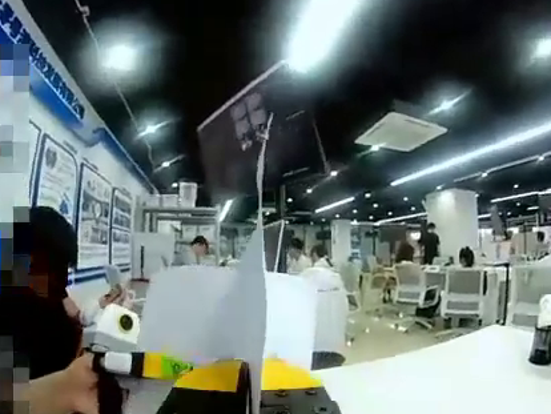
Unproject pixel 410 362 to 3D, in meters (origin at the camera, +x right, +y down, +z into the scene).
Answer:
(0.375, 0.401, 0.603)

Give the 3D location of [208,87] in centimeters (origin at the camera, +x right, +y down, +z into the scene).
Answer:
(-71.7, -135.8, 287.6)

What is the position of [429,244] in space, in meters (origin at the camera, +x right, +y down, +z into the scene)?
(3.078, 0.663, 4.948)

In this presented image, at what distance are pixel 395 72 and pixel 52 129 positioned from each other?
3.191m

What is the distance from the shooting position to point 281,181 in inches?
32.81

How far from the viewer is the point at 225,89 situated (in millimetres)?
2924

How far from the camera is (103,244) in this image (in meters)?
2.720

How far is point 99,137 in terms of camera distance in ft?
8.484

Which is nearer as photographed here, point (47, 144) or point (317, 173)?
point (317, 173)

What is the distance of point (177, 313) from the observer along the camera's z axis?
0.254 metres

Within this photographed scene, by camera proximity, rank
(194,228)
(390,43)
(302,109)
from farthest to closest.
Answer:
1. (194,228)
2. (390,43)
3. (302,109)

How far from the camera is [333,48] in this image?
2263 millimetres

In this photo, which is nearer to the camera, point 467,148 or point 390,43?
point 390,43

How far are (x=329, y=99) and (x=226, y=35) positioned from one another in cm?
142.7

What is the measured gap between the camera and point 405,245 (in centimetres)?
345.2

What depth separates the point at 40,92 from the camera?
1357 millimetres

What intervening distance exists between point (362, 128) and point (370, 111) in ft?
0.858

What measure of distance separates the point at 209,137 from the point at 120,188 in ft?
9.728

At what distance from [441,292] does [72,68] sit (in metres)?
4.397

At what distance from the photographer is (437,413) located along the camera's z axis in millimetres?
342

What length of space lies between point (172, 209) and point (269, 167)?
4.144 metres

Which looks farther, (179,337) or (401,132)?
(401,132)

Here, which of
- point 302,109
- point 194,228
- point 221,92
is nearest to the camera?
point 302,109
